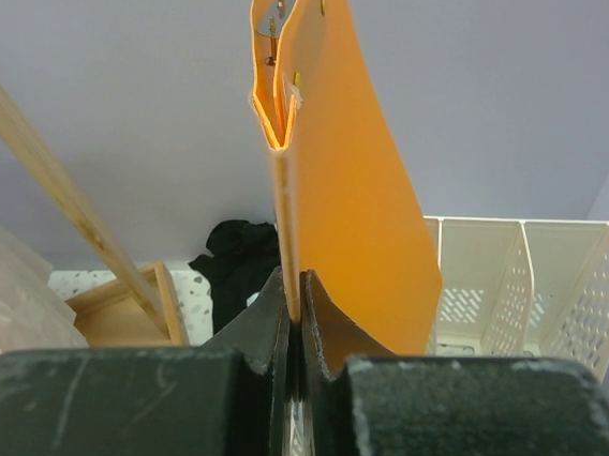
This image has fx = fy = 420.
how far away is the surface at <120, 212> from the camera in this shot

Its depth is about 75.7 cm.

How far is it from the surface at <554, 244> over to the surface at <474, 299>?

About 13.9 cm.

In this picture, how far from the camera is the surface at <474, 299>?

55.4 cm or so.

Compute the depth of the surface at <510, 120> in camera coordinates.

It's about 55.0 cm away.

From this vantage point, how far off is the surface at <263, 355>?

7.4 cm.

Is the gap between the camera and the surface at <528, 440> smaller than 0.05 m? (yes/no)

Yes

